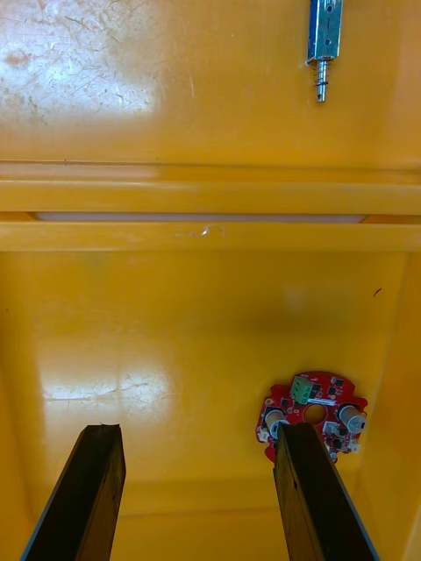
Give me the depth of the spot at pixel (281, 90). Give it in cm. 20.8
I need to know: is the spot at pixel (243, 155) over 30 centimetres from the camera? no
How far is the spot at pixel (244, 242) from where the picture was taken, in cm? 17.0
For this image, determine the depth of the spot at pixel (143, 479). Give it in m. 0.301
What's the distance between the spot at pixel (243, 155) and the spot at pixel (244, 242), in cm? 7.7
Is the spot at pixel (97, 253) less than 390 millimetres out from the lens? yes
